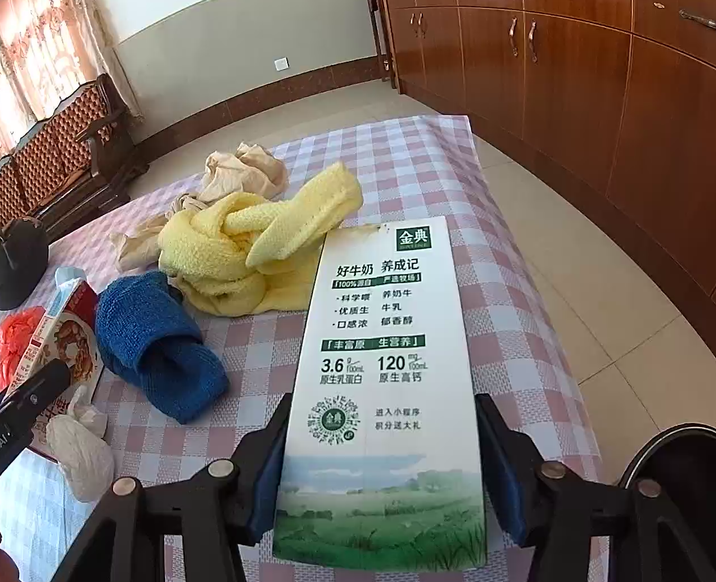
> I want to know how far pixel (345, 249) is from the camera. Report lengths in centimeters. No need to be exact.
14cm
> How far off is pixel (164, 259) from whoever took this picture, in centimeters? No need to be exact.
17cm
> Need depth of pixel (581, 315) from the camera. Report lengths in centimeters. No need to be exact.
63cm
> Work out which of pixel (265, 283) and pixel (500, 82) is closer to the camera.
pixel (265, 283)
